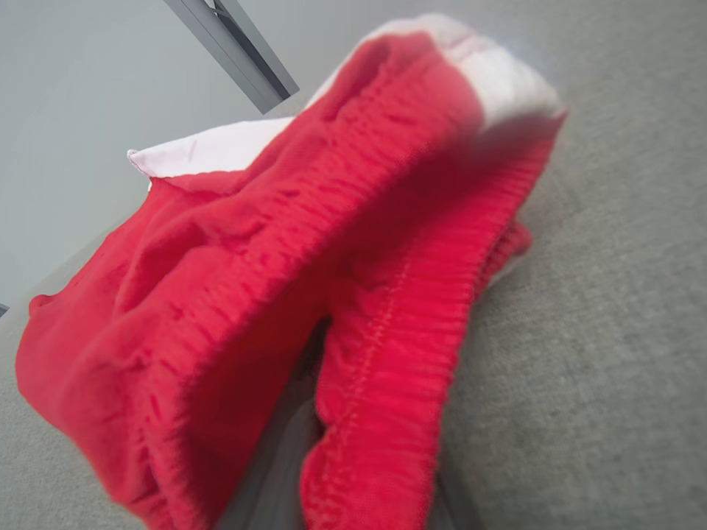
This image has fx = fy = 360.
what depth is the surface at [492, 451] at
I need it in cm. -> 7.0 cm
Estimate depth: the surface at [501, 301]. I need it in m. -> 0.086 m
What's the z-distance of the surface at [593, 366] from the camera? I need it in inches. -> 2.7 in
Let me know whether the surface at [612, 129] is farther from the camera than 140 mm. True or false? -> false
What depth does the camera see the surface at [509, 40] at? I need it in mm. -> 144 mm
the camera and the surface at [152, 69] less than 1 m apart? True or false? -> true
